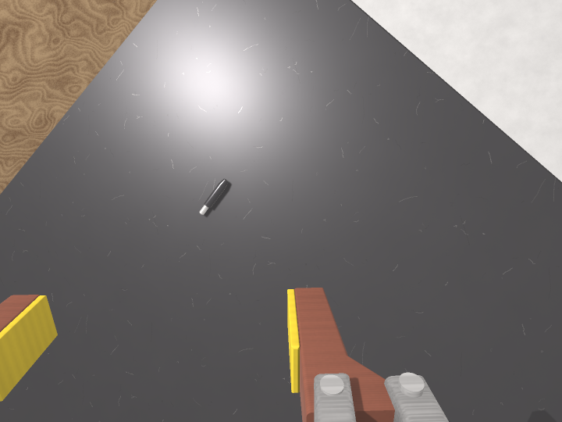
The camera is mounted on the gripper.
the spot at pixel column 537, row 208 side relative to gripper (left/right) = Right
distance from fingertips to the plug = 10 inches
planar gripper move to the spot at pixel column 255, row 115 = 0 inches right, 1 inch up
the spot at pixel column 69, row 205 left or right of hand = Left
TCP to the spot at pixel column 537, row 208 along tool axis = 8 inches
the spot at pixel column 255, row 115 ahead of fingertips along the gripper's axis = 11 inches
